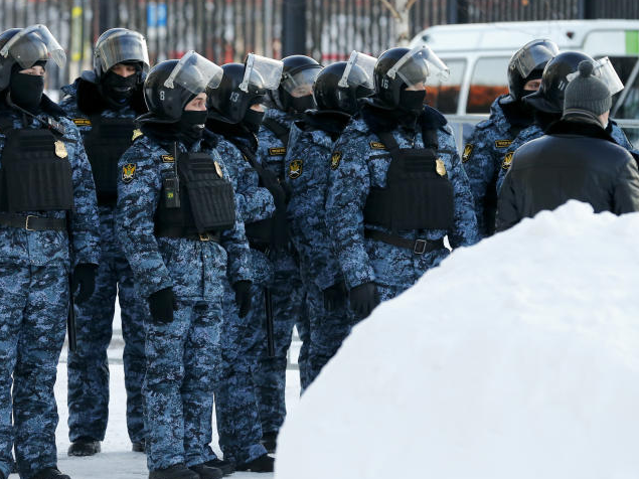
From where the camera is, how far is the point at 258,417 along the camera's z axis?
15.6 metres

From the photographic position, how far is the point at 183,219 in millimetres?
14249

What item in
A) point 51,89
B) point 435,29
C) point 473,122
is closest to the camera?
point 473,122

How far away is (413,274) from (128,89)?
1.93 m

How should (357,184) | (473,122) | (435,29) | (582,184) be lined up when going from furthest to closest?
(435,29)
(473,122)
(357,184)
(582,184)

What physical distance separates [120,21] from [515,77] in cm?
2453

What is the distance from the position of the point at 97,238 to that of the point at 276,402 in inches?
85.6

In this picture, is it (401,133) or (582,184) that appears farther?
(401,133)

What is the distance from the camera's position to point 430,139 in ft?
51.3

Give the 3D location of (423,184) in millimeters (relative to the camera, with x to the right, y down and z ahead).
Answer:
(507, -268, 15179)

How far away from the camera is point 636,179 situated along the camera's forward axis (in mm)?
12538

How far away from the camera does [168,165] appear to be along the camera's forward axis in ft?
47.1

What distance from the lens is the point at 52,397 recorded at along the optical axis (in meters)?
14.4

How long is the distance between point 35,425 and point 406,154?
241 cm

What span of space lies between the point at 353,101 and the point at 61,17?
27101 mm

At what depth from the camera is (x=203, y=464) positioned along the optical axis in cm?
1461

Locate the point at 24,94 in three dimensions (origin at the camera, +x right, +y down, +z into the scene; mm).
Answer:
(-1362, -672, 14339)

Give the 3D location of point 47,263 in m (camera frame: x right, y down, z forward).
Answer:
(-1.24, 0.11, 14.16)

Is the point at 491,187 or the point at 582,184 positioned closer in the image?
the point at 582,184

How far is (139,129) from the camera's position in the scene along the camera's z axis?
48.0 ft

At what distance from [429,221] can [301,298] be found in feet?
6.02

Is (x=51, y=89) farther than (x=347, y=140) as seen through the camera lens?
Yes

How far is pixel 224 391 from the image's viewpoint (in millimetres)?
15286
